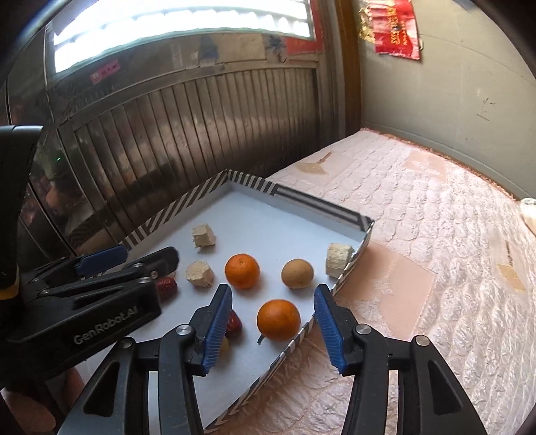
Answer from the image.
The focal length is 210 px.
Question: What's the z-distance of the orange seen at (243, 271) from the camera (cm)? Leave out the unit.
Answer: 17.4

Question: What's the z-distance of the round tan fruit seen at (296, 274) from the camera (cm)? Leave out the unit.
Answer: 16.8

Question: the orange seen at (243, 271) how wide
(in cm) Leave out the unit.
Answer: 3.1

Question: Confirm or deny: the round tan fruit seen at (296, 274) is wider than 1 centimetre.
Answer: Yes

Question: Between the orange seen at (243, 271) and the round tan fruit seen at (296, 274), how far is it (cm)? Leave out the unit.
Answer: 4.6

